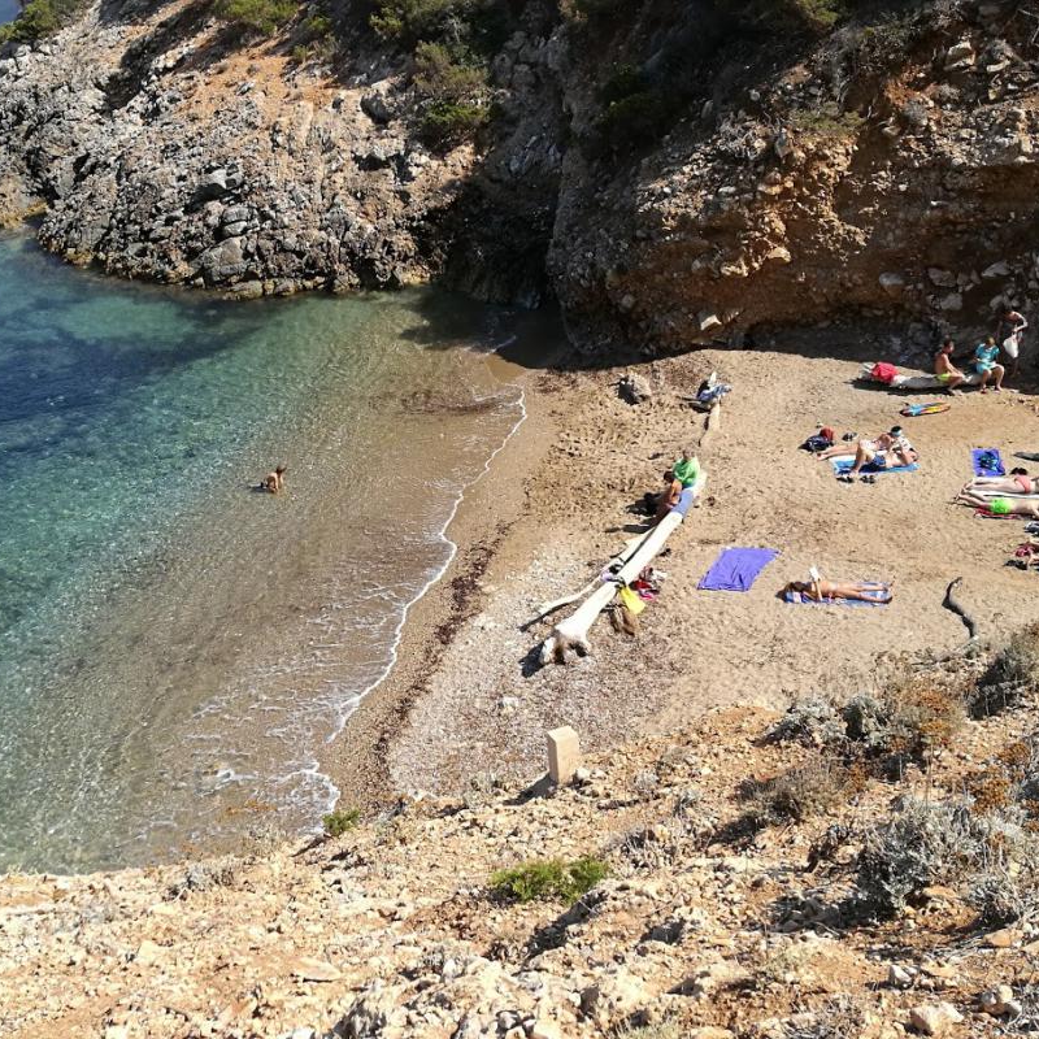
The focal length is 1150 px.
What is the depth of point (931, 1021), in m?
6.734
